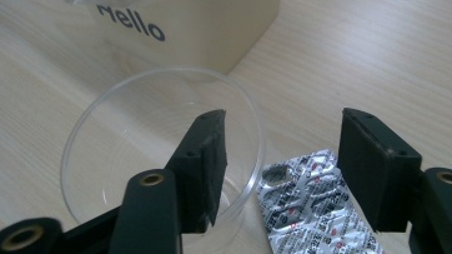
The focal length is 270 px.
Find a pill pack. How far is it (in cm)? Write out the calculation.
Pixel: (306, 209)
Endpoints: (266, 230), (353, 205)
Size in the image = √((353 − 266)² + (230 − 205)²) = 91 px
Real size ≈ 5.4 cm
Depth = focal length × real size / size in the image = 270 × 5.4 / 91 = 16.0 cm
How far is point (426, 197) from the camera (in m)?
0.066
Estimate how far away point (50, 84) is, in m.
0.227
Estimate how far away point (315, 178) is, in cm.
17.0
